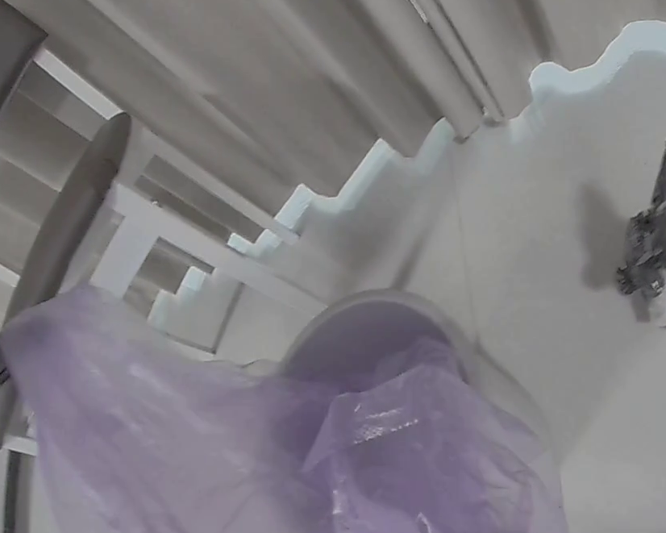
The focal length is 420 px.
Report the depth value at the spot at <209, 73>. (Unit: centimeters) The spot at <209, 73> sits about 70.1 cm away.
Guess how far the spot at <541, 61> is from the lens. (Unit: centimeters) It's 65.6 cm away.
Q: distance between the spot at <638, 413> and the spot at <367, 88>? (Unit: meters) Best guess: 0.627 m.
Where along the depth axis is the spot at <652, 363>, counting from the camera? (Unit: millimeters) Looks like 350 mm.
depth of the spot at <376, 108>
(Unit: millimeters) 708 mm, roughly.
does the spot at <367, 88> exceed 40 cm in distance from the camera yes
